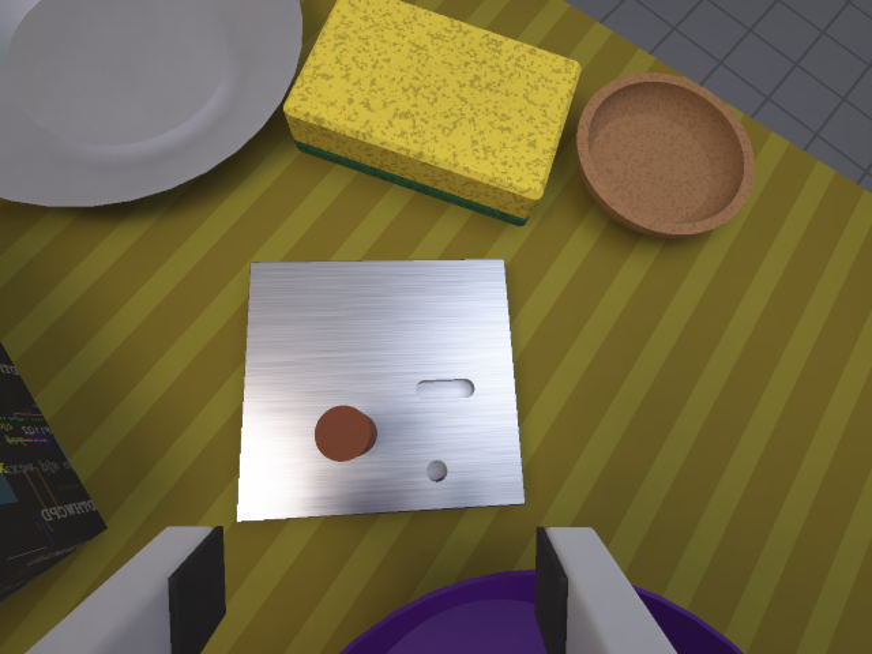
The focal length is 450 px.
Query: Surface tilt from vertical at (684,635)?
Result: About 21 deg
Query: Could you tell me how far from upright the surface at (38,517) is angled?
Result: About 0 deg
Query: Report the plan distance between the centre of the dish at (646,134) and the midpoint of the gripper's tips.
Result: About 7 inches
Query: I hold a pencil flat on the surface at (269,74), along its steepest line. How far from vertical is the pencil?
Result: About 70 deg
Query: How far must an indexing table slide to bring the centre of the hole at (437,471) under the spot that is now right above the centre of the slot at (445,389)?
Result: About 1 inch
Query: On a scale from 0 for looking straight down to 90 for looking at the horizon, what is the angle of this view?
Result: About 14 deg
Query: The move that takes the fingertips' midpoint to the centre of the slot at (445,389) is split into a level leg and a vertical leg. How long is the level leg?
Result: About 2 inches
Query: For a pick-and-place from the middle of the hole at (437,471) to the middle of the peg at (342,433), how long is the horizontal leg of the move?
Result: About 1 inch
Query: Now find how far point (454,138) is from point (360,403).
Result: About 4 inches
